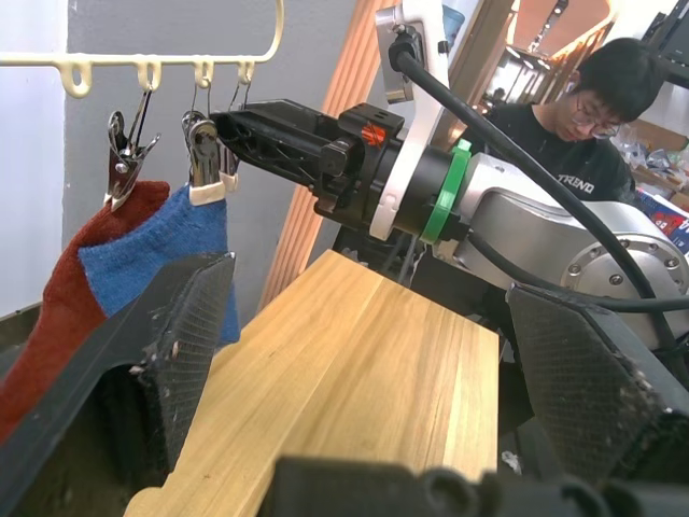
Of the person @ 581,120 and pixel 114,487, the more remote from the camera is the person @ 581,120.
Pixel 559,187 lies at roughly 175mm from the camera.
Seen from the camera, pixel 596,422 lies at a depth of 72mm.
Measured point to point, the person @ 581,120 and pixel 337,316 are 802mm apart.
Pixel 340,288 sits 623mm from the camera.
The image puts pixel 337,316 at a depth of 566mm.
